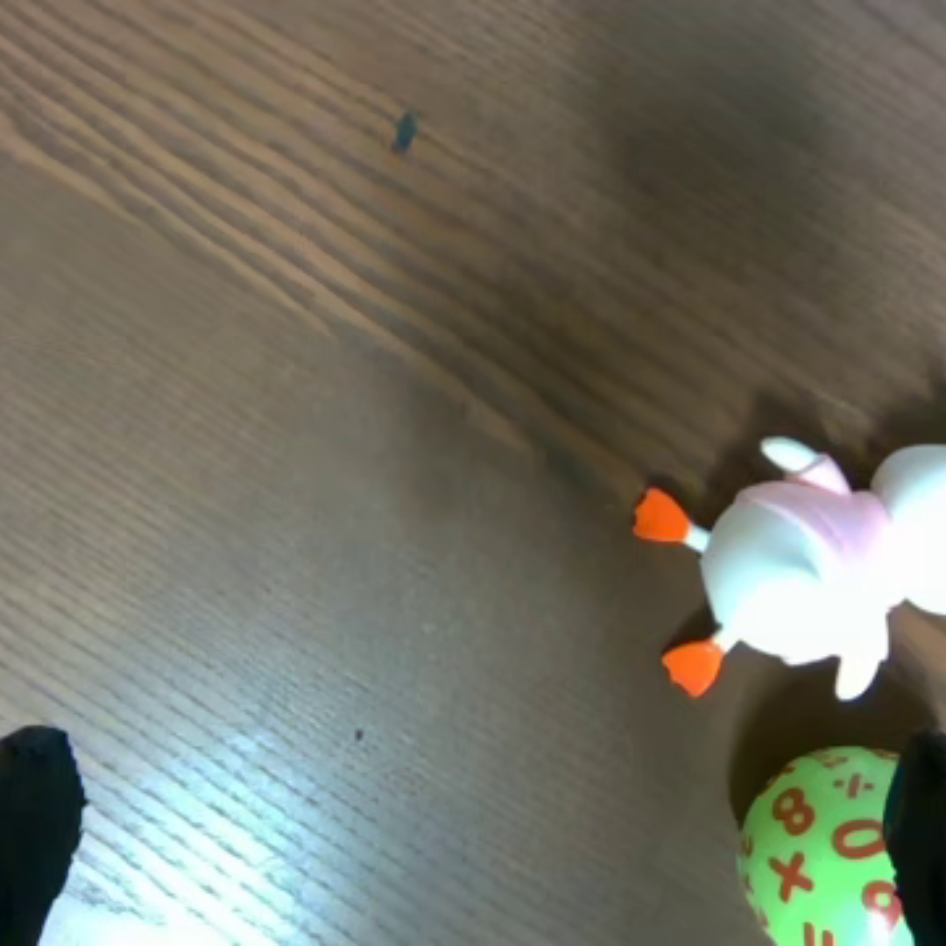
How far should the fingers shift up or down, in the wrist frame, to be in line with the ball at (815, 868)? Use a full sentence.
Seen from the wrist camera, the ball at (815, 868) sits off the gripper axis vertically, at 11.5 cm down.
distance left right from fingers to the ball at (815, 868)? Use a full sentence.
Seen from the wrist camera, the ball at (815, 868) is offset from the fingertips by 9.0 cm right.
Does the TCP fall short of the ball at (815, 868) after 20 cm along its heading? Return a boolean.
False
